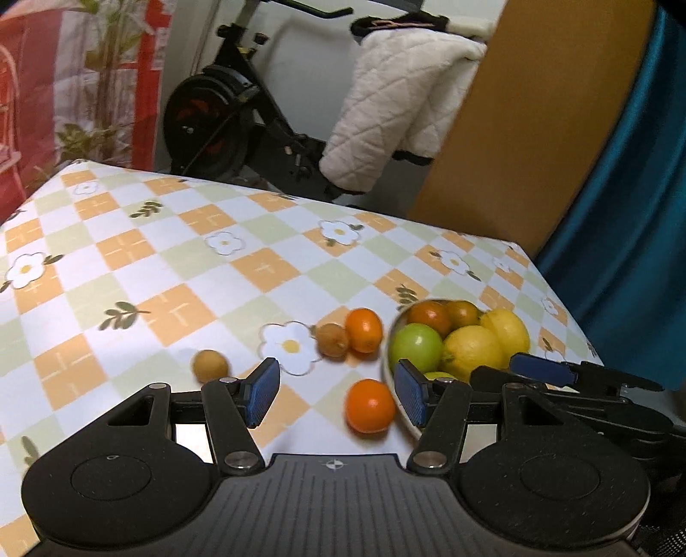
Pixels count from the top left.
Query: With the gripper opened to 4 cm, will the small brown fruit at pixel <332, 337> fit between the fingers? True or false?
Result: True.
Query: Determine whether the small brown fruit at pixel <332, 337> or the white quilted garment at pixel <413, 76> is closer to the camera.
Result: The small brown fruit.
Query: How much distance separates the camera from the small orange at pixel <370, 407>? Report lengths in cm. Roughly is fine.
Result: Approx. 22 cm.
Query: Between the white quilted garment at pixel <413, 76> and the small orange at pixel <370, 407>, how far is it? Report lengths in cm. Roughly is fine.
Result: Approx. 72 cm.
